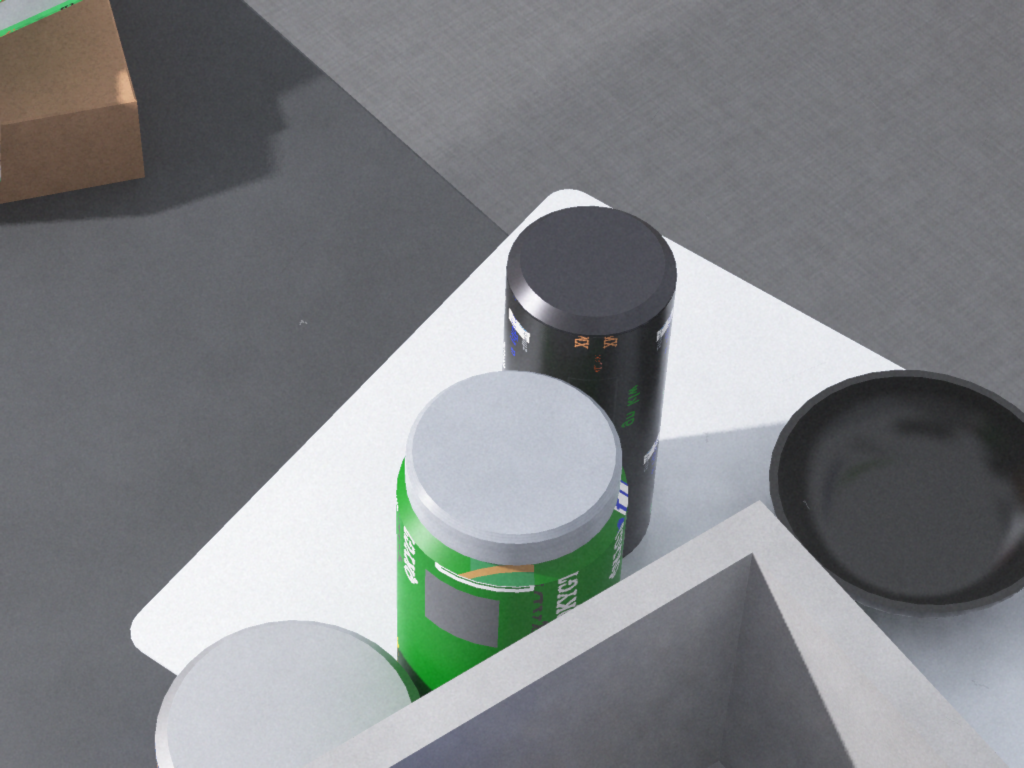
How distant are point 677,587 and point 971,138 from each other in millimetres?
1538

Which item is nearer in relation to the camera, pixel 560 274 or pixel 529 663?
pixel 529 663

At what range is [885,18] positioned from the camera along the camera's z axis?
2.398 m

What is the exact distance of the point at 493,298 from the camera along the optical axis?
1.056m

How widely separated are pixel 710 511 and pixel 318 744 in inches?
7.02

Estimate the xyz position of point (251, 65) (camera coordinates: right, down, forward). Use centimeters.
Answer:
(-10.2, -12.4, 112.7)

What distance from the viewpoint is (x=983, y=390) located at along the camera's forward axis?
1001 millimetres

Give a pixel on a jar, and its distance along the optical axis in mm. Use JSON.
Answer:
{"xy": [502, 518], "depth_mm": 846}

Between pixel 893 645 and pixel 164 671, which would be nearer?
pixel 893 645

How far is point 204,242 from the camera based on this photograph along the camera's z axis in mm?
1070

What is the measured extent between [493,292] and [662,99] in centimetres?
129.7

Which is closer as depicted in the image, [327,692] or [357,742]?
[357,742]

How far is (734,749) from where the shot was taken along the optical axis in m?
0.918

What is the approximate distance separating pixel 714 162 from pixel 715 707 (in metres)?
1.420

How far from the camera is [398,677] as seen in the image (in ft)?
2.990

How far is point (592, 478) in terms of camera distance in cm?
85.6

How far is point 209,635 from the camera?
3.153ft

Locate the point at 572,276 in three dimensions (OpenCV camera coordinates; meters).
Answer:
(0.019, -0.033, 0.887)
